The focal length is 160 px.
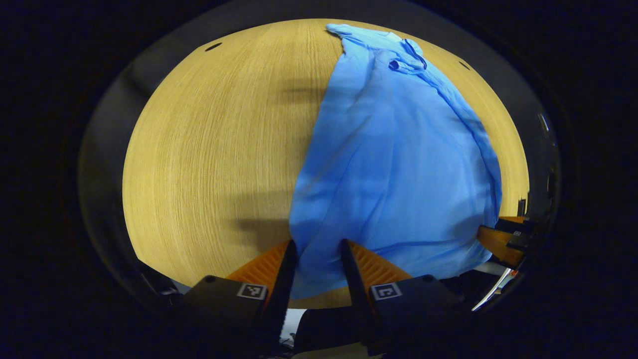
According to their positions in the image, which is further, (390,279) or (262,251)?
(262,251)

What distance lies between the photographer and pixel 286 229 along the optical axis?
14.4 centimetres

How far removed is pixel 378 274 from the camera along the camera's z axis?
3.33 inches

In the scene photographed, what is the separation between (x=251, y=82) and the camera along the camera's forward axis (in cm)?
16.3

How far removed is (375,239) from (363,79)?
0.22m

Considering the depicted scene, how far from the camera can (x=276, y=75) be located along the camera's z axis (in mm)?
165

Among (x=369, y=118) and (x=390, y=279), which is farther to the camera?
(x=369, y=118)

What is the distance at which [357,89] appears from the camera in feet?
0.52

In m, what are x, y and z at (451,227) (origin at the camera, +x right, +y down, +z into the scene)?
(0.164, 0.061, 0.142)

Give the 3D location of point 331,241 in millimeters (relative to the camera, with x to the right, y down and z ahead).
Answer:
(11, 59, 137)

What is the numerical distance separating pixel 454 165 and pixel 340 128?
0.16 metres

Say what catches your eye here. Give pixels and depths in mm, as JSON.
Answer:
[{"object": "light blue shirt", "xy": [394, 164], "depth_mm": 147}, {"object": "round wooden table", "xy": [209, 149], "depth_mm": 151}]

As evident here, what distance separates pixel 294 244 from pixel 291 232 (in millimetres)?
13

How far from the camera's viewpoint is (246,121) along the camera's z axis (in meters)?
0.15

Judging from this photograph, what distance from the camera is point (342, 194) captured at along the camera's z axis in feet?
0.46

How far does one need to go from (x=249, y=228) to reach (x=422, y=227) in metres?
0.18

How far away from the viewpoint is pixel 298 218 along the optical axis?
0.14 meters
